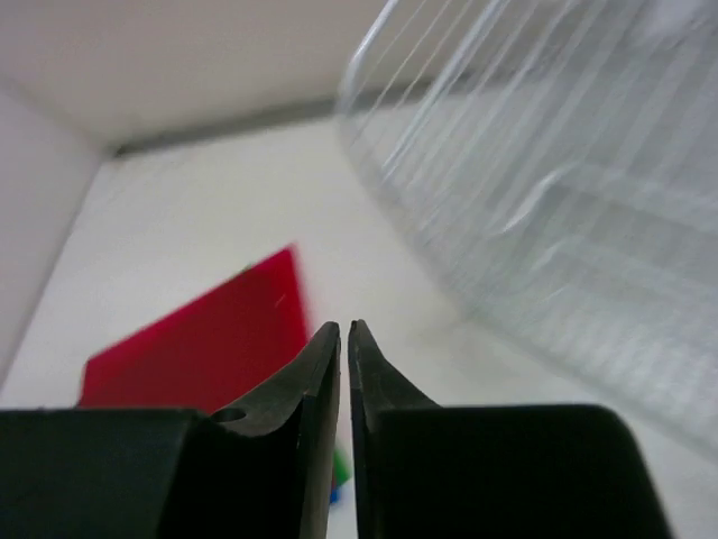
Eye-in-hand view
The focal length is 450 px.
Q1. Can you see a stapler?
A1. No

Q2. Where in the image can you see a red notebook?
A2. column 213, row 337

